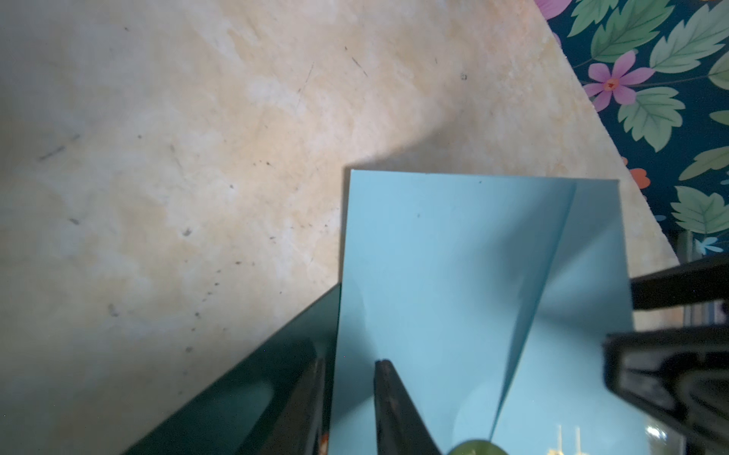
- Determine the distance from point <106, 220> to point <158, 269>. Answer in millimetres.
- My estimate is 20 mm.
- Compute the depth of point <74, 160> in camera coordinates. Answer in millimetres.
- About 75 mm.
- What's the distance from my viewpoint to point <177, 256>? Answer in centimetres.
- It's roughly 8 cm from the lens.
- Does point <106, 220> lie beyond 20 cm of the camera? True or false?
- False
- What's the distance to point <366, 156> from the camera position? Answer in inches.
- Roughly 5 in from the viewpoint.
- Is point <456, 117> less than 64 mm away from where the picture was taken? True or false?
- False
